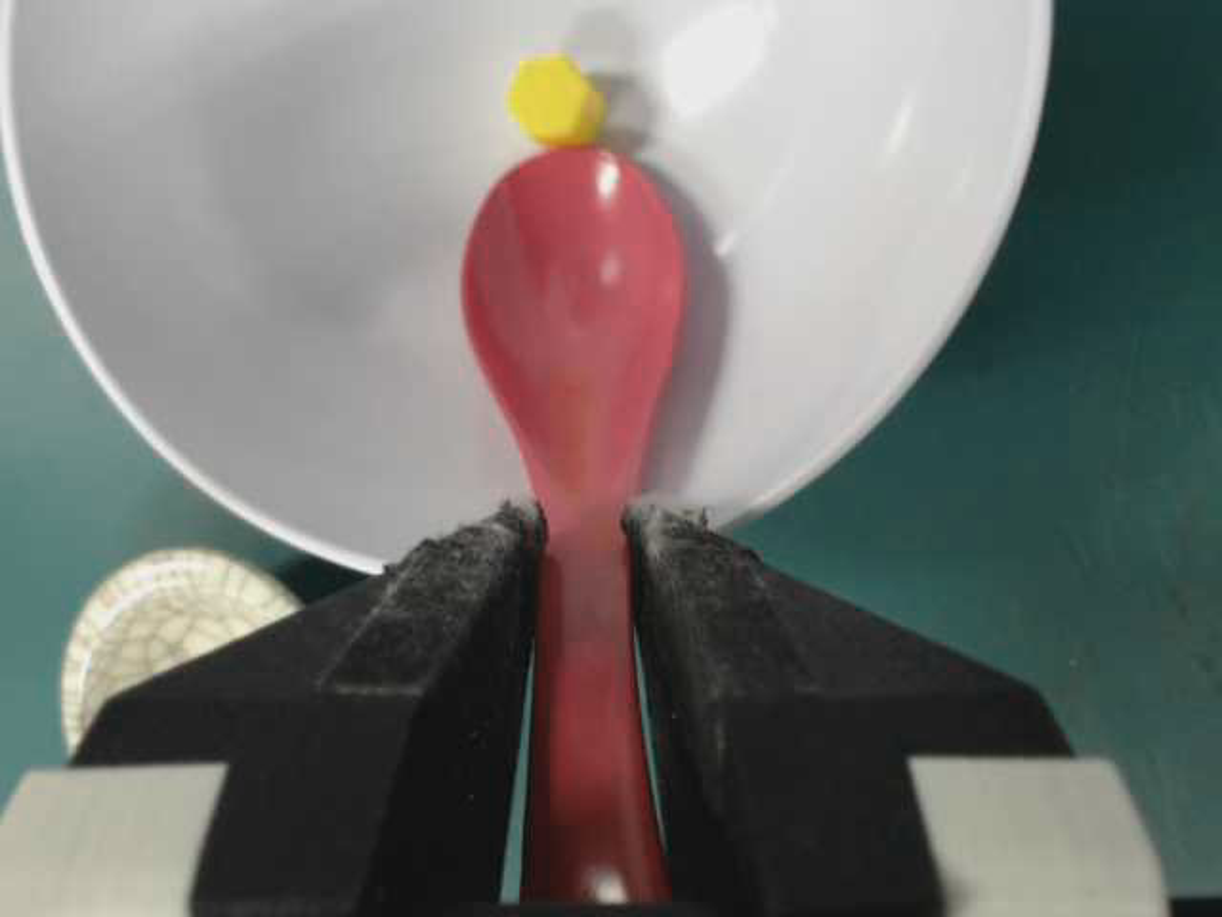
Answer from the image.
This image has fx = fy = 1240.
The tiny yellow hexagonal prism block is roughly 1.6 cm across.
